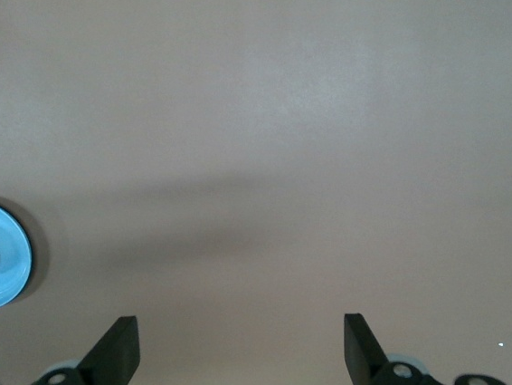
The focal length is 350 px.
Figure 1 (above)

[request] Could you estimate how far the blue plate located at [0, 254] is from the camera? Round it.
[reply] About 24 inches.
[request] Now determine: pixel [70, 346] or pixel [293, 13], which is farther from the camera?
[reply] The farther one is pixel [70, 346].
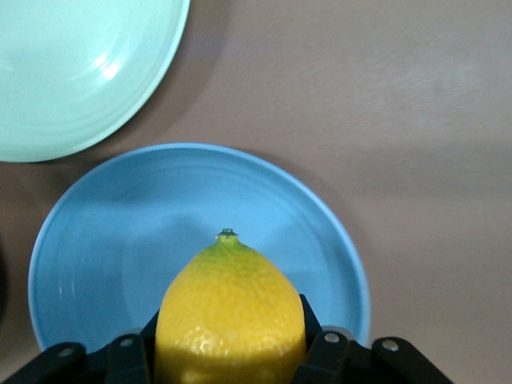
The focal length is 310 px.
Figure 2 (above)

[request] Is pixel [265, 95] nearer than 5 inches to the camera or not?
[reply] nope
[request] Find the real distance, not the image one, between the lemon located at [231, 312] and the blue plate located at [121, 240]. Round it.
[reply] I get 5 inches.
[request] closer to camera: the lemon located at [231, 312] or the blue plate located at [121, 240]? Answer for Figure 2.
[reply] Closer: the lemon
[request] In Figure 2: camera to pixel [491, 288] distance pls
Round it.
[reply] Looks like 7 inches.
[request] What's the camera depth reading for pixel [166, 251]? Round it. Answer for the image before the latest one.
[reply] Pixel [166, 251] sits about 24 inches away.
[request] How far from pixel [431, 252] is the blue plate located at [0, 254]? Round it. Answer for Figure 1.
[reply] I get 29 inches.
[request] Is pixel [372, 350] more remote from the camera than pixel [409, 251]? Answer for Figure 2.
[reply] nope
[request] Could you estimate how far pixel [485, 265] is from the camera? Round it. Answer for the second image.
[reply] The depth is 7 inches.
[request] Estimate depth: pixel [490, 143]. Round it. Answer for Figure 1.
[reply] Maybe 22 inches.
